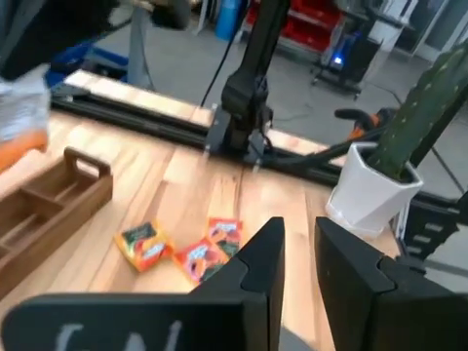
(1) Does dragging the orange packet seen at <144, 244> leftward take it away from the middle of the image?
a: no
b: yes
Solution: b
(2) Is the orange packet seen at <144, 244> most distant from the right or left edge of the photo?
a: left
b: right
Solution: b
